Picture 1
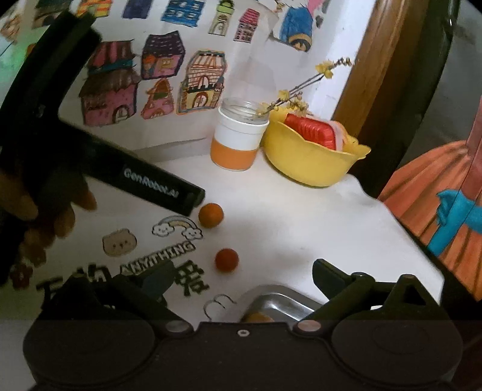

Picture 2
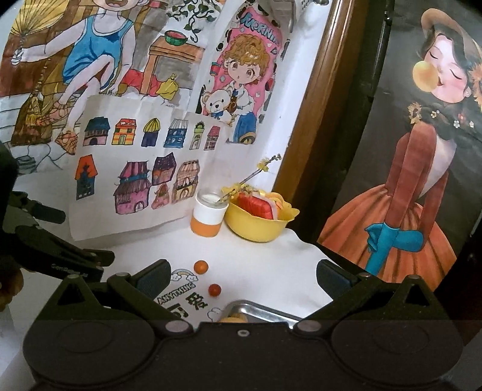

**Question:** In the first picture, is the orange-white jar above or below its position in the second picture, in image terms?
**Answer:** Above

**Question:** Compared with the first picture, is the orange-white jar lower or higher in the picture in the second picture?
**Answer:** Lower

